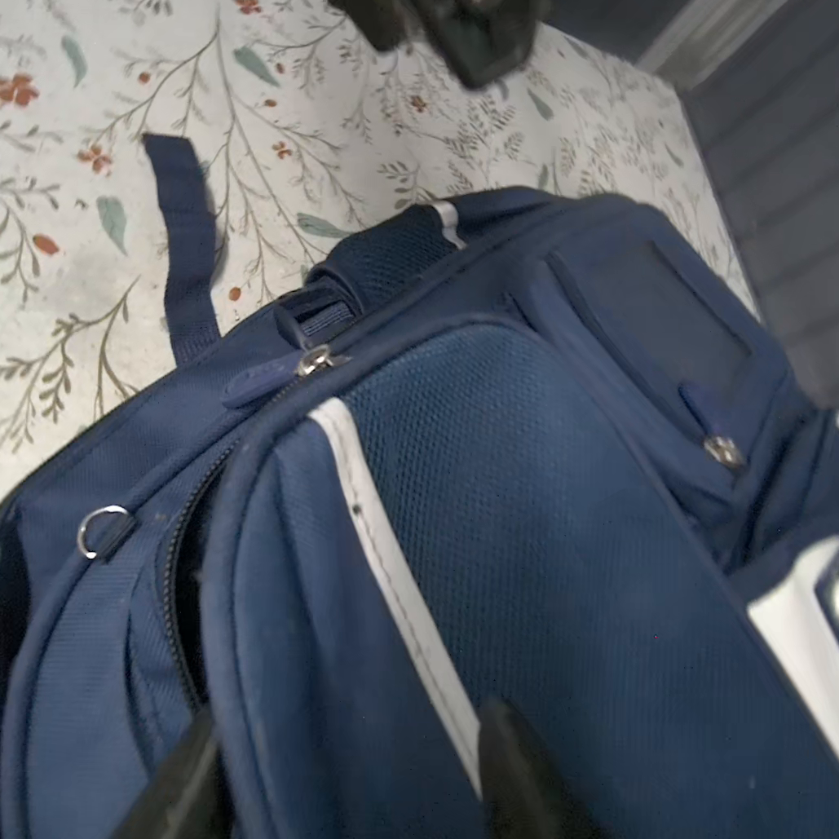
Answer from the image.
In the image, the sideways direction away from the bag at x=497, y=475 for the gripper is left.
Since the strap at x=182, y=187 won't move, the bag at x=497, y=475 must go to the left in the image to meet it.
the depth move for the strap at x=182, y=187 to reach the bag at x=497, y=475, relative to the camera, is closer
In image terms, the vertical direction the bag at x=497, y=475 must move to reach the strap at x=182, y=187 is up.
